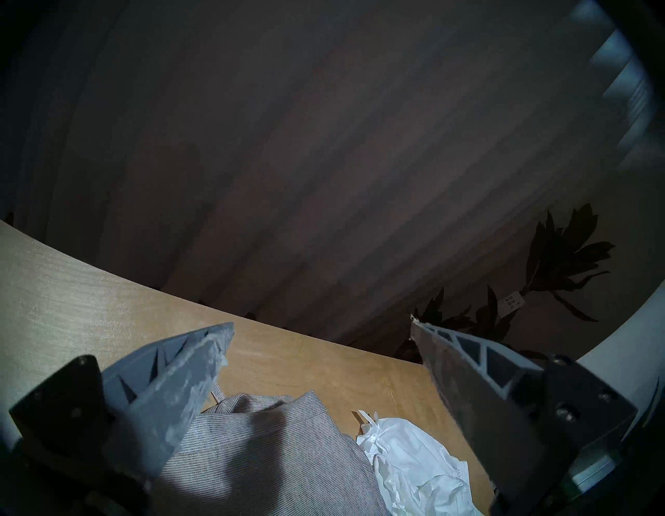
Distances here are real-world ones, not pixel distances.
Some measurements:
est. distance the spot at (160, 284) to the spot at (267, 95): 826 mm.
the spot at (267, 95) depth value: 584 mm.
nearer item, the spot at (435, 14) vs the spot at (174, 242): The spot at (435, 14).
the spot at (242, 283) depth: 1042 mm.
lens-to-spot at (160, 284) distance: 965 mm.
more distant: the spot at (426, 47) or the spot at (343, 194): The spot at (343, 194).
